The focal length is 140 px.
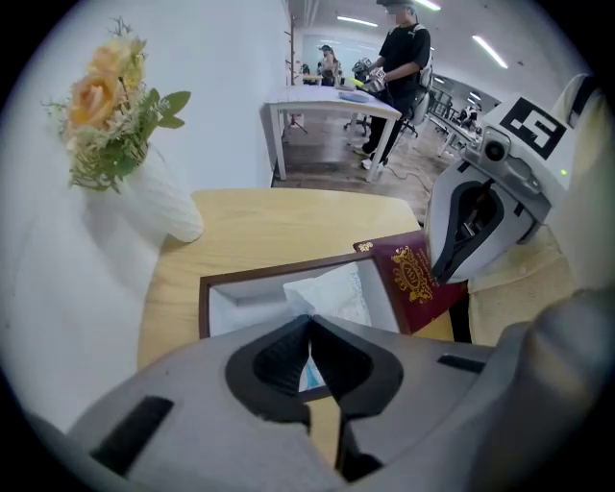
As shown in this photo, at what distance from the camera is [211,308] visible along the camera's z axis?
123 millimetres

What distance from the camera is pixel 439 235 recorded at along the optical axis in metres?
0.092

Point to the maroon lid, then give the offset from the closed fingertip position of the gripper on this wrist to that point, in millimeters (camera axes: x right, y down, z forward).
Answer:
[413,280], offset (173, 2, 95)

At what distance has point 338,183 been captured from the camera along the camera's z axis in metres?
1.350

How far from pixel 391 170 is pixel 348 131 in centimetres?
121.3

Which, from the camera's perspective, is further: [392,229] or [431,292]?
[392,229]

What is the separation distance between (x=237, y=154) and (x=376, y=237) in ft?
2.094

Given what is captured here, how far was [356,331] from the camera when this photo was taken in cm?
7.5

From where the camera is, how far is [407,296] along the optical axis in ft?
0.627

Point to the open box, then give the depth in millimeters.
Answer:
[274, 270], 144 millimeters

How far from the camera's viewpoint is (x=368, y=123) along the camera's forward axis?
2156 mm

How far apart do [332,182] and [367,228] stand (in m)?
1.222

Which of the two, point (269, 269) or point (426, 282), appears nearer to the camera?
point (269, 269)

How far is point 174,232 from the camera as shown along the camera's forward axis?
196 mm

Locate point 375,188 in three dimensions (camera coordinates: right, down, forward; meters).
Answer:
(0.733, -0.604, 1.365)

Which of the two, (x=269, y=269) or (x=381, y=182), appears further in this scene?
(x=381, y=182)

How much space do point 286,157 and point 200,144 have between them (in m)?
1.420

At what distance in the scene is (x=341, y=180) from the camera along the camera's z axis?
4.506 ft

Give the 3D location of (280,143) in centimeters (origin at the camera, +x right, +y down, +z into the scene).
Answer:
(-18.8, -78.5, 95.8)
